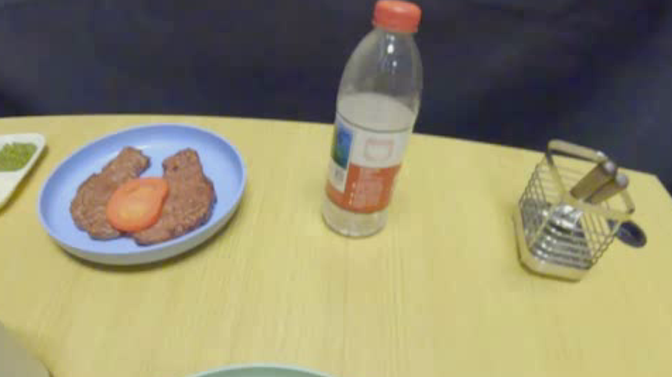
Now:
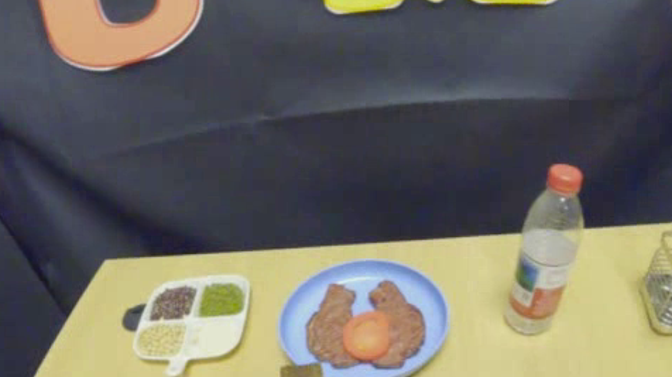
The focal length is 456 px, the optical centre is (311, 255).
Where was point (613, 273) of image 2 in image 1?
[482, 191]
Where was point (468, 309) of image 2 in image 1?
[277, 195]
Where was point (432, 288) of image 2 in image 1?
[236, 160]
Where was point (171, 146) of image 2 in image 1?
[21, 10]
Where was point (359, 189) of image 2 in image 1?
[202, 67]
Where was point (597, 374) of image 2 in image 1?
[430, 300]
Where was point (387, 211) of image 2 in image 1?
[230, 95]
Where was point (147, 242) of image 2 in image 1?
out of view
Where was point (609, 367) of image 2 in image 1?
[448, 294]
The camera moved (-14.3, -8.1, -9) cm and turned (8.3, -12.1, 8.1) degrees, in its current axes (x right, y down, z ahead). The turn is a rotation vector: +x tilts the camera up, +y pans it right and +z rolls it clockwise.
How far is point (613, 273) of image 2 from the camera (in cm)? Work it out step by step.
Same point in image 1: (482, 191)
Lens distortion: too large to triangulate
Depth: about 54.9 cm
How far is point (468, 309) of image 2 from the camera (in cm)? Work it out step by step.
Same point in image 1: (277, 195)
Lens distortion: too large to triangulate
Depth: about 56.0 cm
